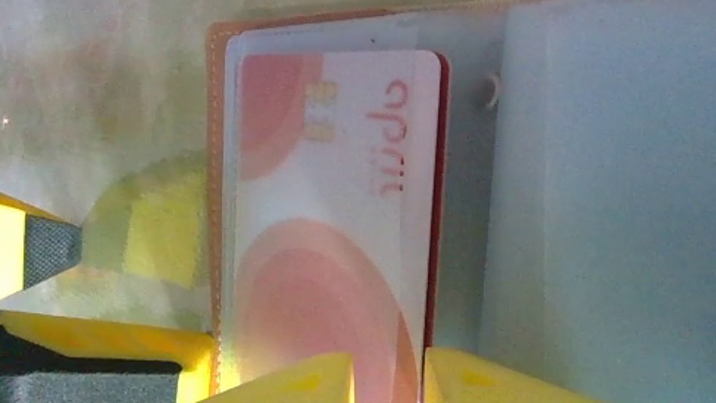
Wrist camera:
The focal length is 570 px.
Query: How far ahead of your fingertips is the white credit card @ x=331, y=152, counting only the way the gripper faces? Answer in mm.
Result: 28 millimetres.
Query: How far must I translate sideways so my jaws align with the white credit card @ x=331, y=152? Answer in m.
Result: Left: 0.011 metres.
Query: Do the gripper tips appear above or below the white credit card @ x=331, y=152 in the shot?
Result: Below.
